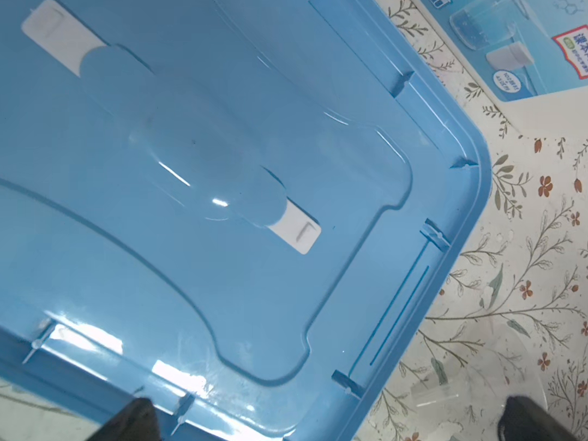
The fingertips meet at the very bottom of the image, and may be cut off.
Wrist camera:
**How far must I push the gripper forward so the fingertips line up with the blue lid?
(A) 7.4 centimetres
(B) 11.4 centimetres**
B

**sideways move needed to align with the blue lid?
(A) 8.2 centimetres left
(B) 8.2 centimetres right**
A

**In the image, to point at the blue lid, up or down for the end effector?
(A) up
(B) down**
A

